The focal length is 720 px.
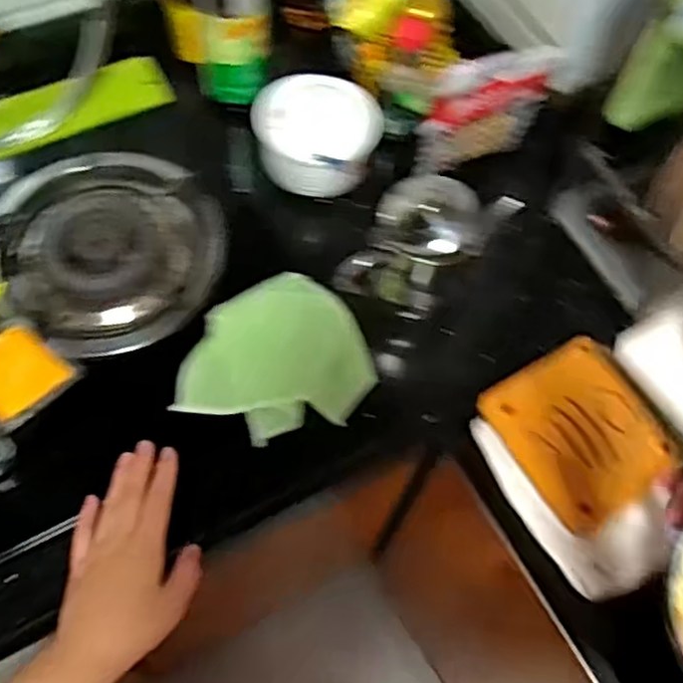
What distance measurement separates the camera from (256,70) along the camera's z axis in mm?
762

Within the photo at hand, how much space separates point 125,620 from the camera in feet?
1.456

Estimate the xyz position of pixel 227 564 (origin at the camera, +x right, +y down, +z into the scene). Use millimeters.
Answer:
(-196, 380, 1216)

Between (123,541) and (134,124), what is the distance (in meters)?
0.526

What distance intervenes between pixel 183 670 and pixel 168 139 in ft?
2.796

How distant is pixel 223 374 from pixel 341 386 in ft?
0.346

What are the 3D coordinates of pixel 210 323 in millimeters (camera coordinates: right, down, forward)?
(-119, -16, 646)

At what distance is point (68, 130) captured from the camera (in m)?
0.779

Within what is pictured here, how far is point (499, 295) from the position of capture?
0.818m

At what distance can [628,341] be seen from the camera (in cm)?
70.8

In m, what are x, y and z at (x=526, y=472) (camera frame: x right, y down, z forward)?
(0.157, 0.113, 0.619)

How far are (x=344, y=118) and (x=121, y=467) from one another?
38.9 cm

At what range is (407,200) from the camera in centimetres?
62.6

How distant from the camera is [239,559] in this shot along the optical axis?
3.974ft

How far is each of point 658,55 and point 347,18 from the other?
0.315 meters

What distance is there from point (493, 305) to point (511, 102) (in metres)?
0.218

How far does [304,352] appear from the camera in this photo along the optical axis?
63.6cm

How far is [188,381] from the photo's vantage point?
0.633 meters
